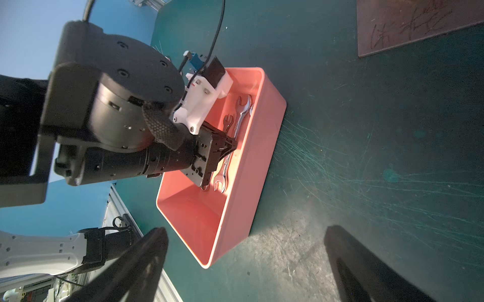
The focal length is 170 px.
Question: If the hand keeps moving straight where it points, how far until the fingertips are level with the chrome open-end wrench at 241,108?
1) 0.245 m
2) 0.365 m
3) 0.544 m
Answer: 1) 0.245 m

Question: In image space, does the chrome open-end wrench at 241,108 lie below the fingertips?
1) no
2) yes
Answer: 1) no

